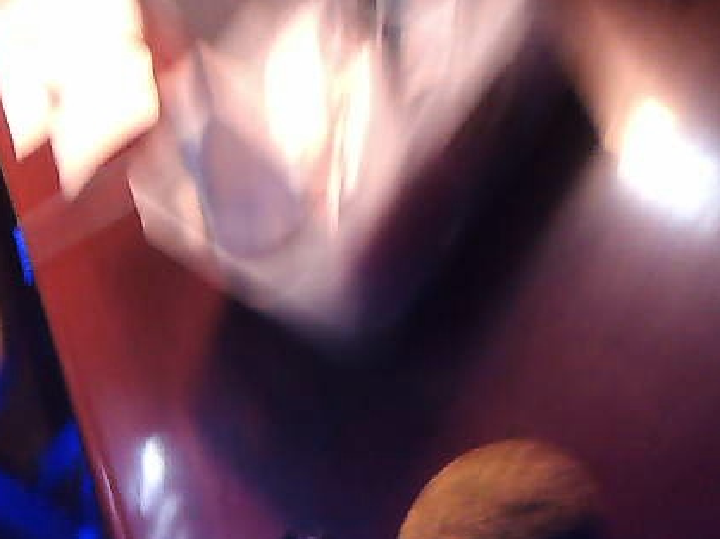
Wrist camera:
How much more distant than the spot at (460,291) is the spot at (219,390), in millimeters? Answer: about 60 mm
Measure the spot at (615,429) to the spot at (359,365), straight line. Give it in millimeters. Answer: about 138 mm
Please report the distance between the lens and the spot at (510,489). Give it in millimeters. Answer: about 299 mm
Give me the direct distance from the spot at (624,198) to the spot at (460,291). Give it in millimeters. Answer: about 91 mm
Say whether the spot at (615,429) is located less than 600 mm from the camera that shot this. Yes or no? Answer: yes
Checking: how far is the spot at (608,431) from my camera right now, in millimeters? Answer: about 321 mm
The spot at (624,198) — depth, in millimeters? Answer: about 373 mm
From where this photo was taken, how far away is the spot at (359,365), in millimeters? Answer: about 409 mm
